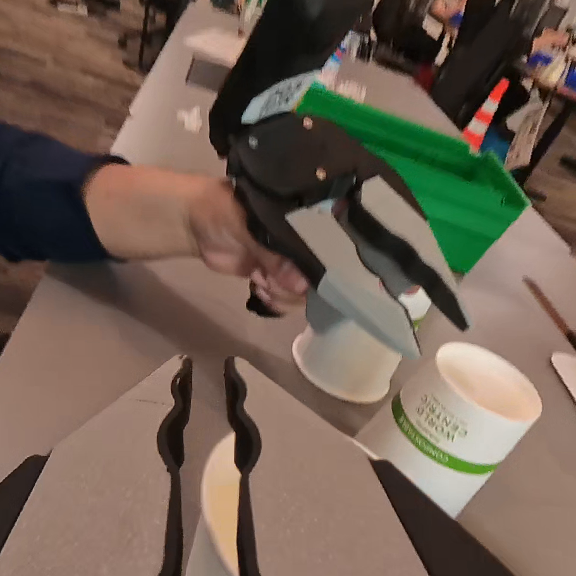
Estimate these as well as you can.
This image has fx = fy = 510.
Estimate how far the point at (245, 415) lies from the point at (573, 112) in the physical scene. Report lengths in centimeters.
540.6

Estimate how far the point at (165, 52) lies from the point at (325, 479) in the physical scene. Report lengths in centimeters.
121.4

Estimate how far the point at (26, 530) lies from the point at (313, 241) in the physical scene. Report lengths in centimeters.
23.2

Is the point at (179, 288) in front of the point at (245, 415), as seen from the camera? Return a boolean.
False

